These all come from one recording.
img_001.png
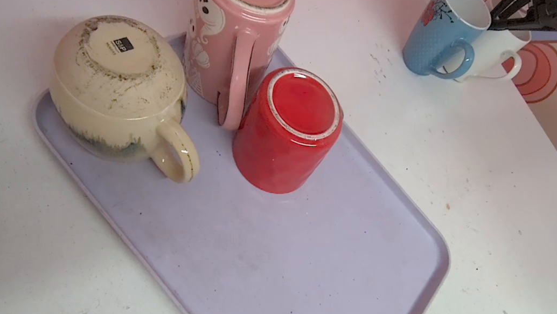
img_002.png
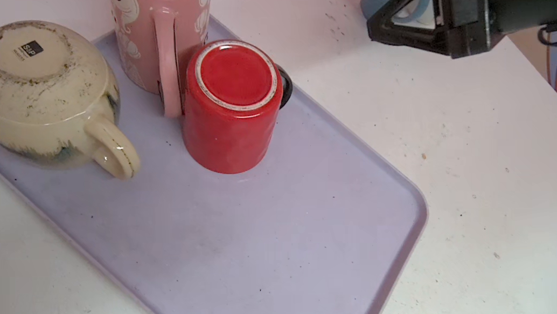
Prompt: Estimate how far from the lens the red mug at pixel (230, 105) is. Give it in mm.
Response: Approximately 294 mm.

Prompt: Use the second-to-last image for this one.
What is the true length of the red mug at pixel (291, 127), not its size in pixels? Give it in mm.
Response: Approximately 114 mm.

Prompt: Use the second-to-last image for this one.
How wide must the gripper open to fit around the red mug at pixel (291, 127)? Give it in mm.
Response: Approximately 79 mm.

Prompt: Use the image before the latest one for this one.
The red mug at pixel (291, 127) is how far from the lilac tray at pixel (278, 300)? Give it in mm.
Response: Approximately 146 mm.

